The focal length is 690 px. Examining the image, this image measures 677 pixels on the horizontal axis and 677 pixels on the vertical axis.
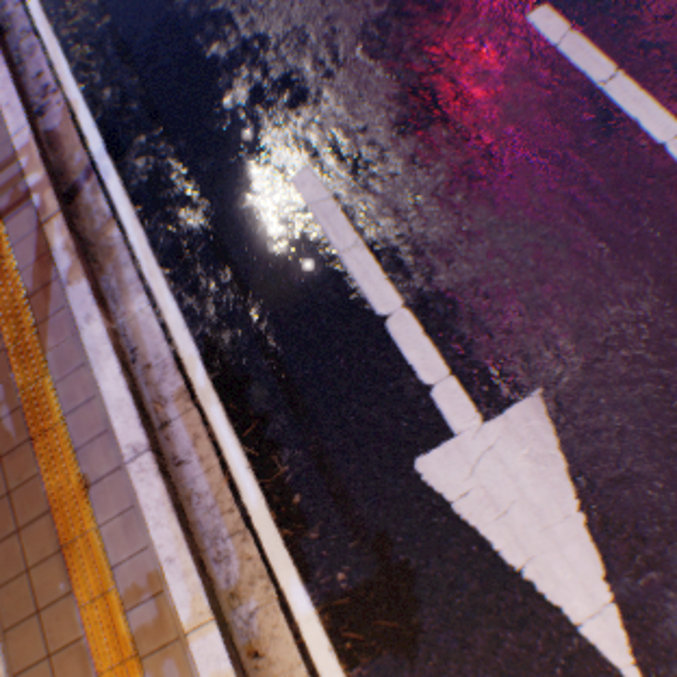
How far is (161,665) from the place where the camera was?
418cm

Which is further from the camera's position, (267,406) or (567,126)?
(567,126)

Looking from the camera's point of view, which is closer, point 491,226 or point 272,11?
point 491,226

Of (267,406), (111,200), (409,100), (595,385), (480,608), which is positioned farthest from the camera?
(111,200)

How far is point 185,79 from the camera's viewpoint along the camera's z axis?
7032mm

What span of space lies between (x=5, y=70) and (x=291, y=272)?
466cm

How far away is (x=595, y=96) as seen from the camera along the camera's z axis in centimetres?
546

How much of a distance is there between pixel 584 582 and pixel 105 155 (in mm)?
5704

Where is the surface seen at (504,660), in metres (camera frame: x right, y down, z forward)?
(0.94, 1.84, 3.87)

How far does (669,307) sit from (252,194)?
10.8 ft

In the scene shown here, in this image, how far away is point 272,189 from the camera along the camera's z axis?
6.03 m

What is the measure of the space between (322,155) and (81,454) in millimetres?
3125

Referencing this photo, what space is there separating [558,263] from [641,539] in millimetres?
1868

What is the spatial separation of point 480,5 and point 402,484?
3998mm

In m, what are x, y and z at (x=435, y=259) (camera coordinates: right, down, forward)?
(0.65, -0.52, 5.24)

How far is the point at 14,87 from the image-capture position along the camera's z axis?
7.58m

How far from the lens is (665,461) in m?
4.16

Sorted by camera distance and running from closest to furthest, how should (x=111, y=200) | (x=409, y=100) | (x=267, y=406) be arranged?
(x=267, y=406), (x=409, y=100), (x=111, y=200)

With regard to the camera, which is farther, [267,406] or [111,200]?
[111,200]

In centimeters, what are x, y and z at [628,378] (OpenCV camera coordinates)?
(171, 28, 444)

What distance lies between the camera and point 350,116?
6123mm

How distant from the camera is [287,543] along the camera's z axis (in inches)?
179

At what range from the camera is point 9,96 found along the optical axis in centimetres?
754
